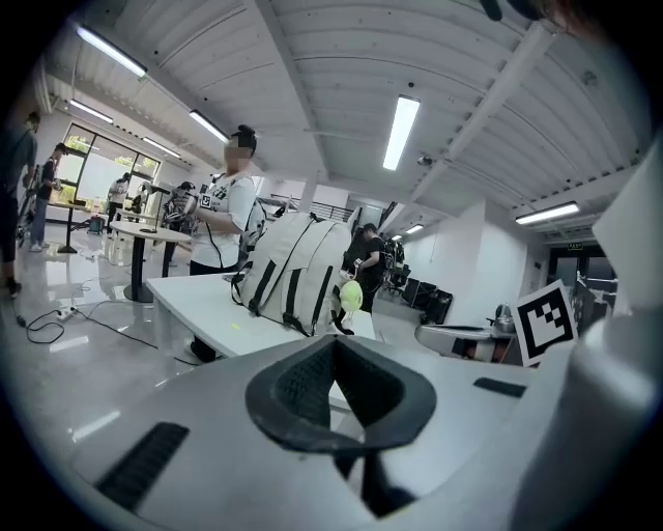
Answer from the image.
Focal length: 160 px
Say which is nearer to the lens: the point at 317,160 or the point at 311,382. the point at 311,382
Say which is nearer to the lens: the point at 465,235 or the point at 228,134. the point at 228,134
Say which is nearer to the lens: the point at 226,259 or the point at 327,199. the point at 226,259
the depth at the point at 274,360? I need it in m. approximately 0.07 m
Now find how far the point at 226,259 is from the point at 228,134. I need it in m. approximately 3.12 m
